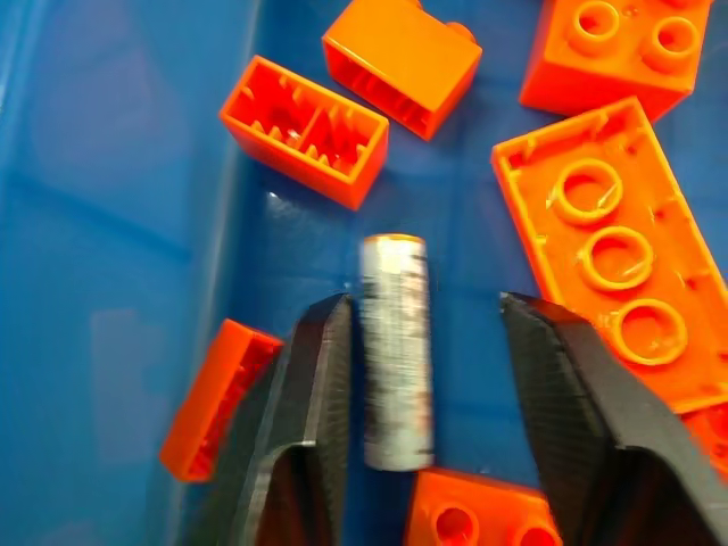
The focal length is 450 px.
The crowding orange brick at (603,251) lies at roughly 100 millimeters from the camera.
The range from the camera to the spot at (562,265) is 100 millimeters.
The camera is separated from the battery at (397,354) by 99 millimeters.
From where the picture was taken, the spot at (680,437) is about 61 millimeters away.
